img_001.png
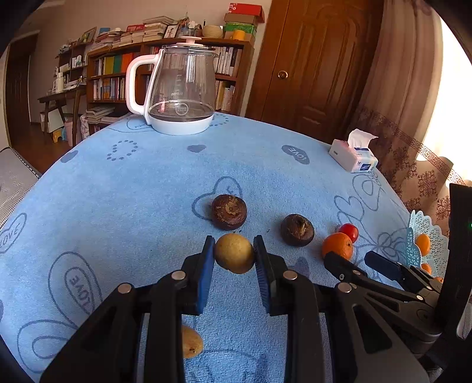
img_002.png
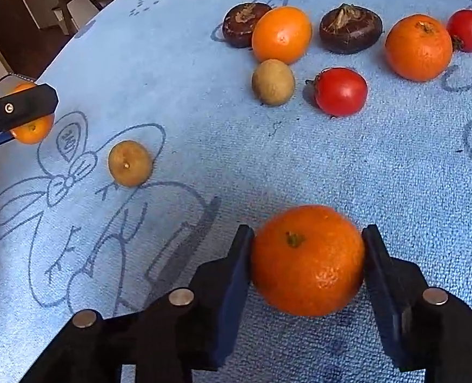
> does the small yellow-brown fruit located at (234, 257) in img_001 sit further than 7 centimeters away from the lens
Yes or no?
Yes.
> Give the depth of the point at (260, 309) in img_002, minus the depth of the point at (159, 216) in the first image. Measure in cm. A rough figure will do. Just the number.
-6
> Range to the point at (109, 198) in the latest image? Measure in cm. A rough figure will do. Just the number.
20
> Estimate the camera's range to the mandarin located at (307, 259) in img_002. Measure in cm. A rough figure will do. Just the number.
10
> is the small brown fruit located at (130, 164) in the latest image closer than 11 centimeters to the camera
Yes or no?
No.
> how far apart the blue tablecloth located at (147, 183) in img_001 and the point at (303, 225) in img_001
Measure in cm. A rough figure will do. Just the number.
20
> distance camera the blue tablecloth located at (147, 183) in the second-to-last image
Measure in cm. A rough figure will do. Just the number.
22
